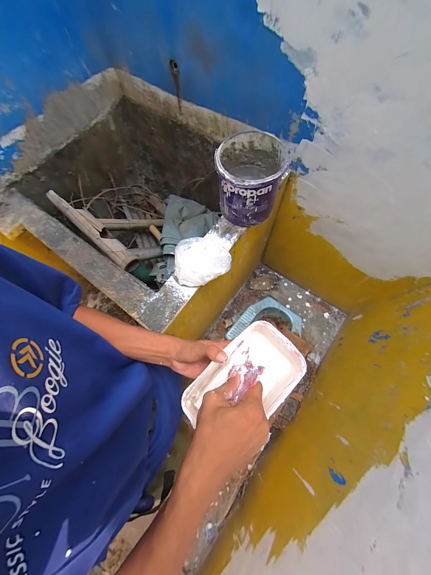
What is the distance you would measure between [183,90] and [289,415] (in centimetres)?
155.0

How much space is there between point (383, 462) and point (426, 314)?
1.600ft

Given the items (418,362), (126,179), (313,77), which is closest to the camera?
(313,77)

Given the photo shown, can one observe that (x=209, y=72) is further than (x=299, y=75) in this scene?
Yes

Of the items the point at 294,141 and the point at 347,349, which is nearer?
the point at 294,141

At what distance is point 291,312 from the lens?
1334mm

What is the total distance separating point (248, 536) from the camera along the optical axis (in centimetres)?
82.5

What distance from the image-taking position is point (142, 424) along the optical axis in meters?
0.356

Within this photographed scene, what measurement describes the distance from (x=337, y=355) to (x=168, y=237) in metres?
1.049

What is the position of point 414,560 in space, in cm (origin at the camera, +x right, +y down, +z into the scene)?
(34.0, 46.6, 36.8)

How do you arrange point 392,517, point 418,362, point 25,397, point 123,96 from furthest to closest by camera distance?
point 123,96
point 418,362
point 392,517
point 25,397

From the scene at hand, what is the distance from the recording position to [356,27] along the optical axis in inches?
17.14

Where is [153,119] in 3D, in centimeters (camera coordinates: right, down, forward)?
(-28.9, -78.1, 100.4)

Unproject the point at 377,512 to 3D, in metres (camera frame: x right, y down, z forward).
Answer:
(0.350, 0.486, 0.466)

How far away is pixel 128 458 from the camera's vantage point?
30.6 centimetres

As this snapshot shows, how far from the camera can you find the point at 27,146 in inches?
31.03

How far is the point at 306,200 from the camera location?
2.755ft

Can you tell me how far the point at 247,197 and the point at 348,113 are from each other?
32.0 cm

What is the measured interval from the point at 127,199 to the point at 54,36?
631 millimetres

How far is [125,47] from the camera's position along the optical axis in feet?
2.660

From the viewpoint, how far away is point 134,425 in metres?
0.333

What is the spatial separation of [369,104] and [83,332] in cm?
76.3

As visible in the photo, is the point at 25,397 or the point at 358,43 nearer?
the point at 25,397
